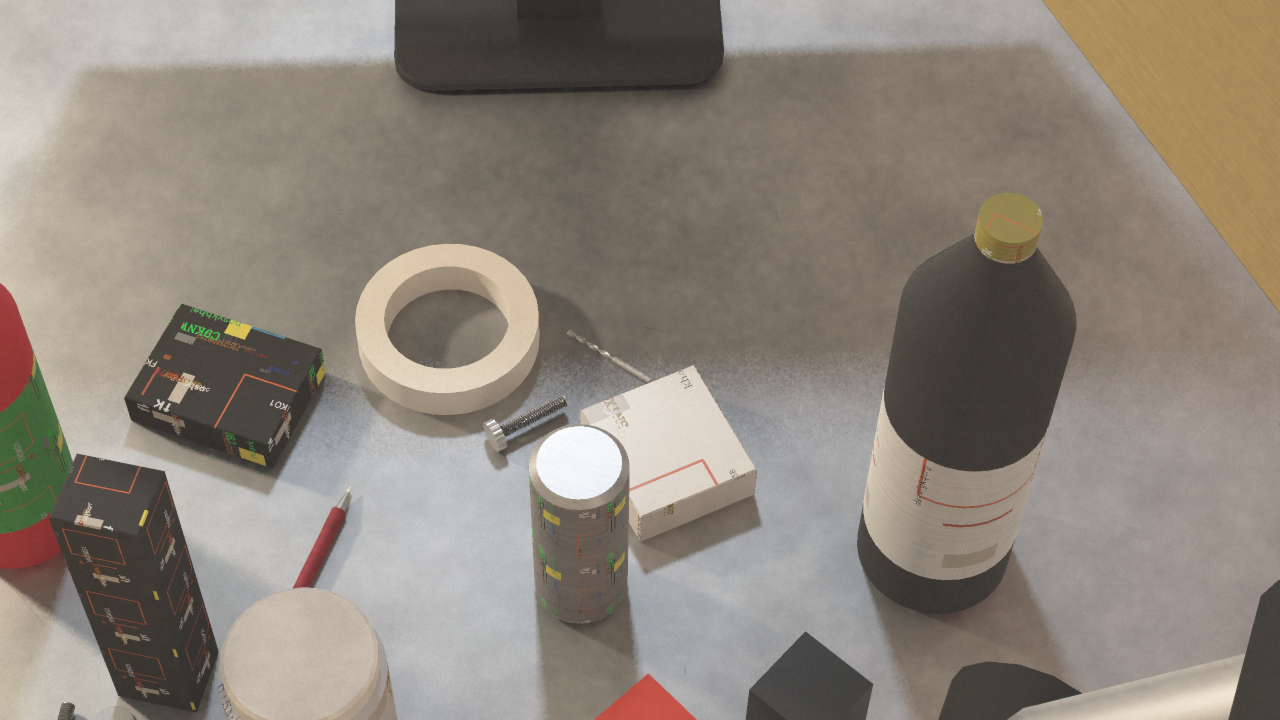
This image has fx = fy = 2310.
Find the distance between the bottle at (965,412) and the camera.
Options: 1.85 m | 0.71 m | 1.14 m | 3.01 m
1.14 m
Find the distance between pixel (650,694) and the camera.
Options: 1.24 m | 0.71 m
1.24 m
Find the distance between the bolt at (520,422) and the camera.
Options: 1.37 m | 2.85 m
1.37 m
